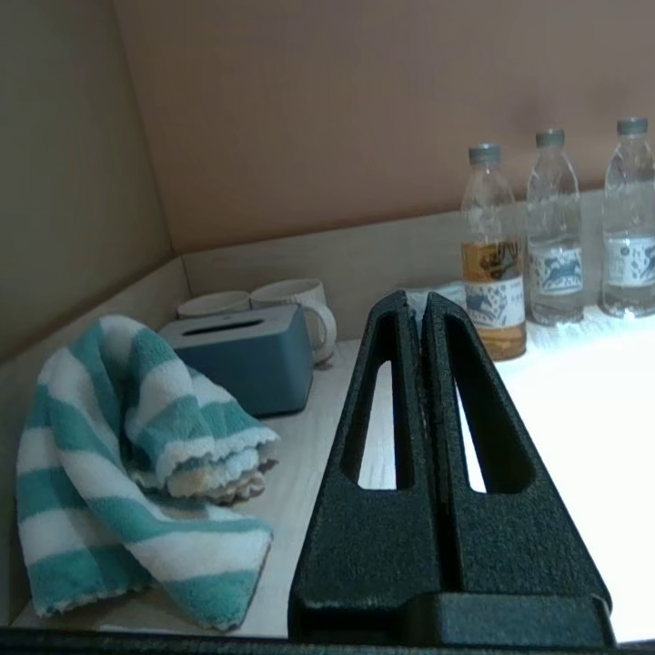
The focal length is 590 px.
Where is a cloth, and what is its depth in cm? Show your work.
Location: (145, 447)
Edge pixels: (137, 589), (156, 334)
Span in pixels = √((156 - 137)² + (589 - 334)²) = 256 px
Physical span ≈ 16.9 cm
Distance from the camera = focal length · physical span / span in pixels = 590 · 16.9 / 256 = 38.9 cm
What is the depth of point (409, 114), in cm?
71.9
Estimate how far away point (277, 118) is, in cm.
72.1
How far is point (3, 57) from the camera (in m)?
0.466
